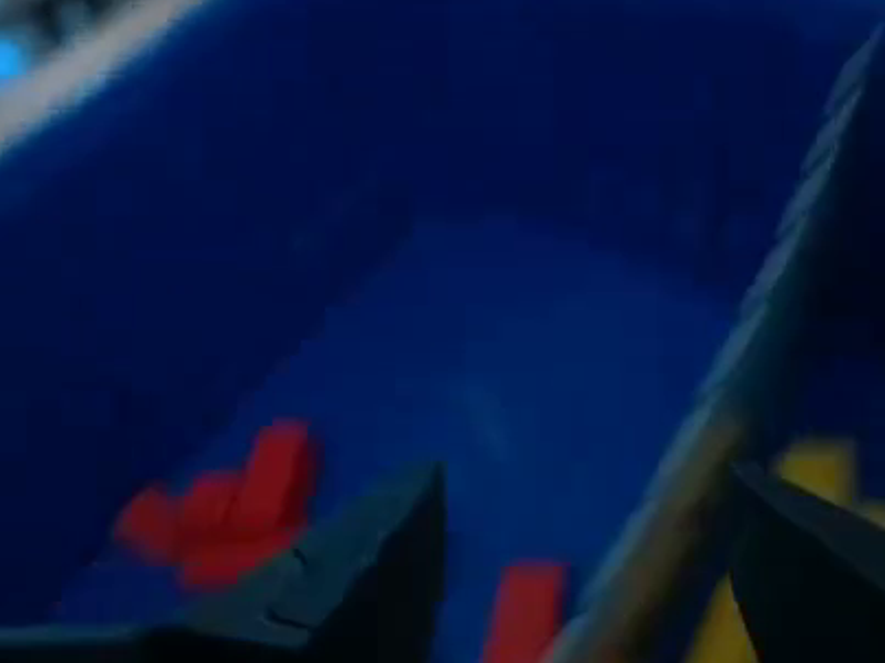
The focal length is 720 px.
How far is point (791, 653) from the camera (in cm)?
8.6
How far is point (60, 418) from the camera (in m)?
0.35
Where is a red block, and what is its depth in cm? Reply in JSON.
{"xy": [282, 470], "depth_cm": 39.9}
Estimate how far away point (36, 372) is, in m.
0.33
